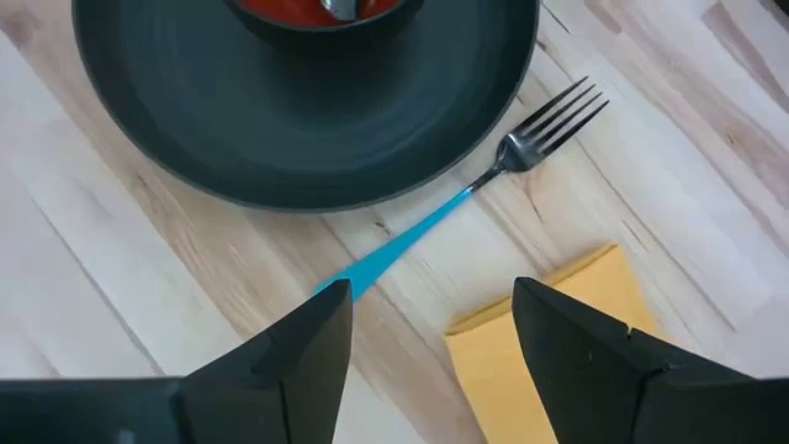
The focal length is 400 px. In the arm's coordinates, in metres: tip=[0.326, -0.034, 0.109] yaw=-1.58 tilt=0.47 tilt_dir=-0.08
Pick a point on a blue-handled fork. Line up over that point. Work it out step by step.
Blue-handled fork: at (424, 234)
Spot straight below the gripper: (406, 280)
Gap right in the picture ≈ 0.010 m
Gap up in the picture ≈ 0.026 m
Picture right, in the arm's axes = (cos(yaw), sin(yaw)) = (cos(-1.58), sin(-1.58)) = (-0.009, -1.000)
Picture up, in the arm's axes = (-sin(yaw), cos(yaw)) = (1.000, -0.009)
Move = gap right × picture right + gap up × picture up = 0.010 × (-0.009, -1.000) + 0.026 × (1.000, -0.009) = (0.026, -0.010) m
Target = tip + move = (0.326, -0.034) + (0.026, -0.010) = (0.352, -0.044) m
Distance to move = √(0.026² + (-0.010)²) = 0.028 m
Lined up before moving (within 0.02 m)? 0.028 ≥ 0.02, so no
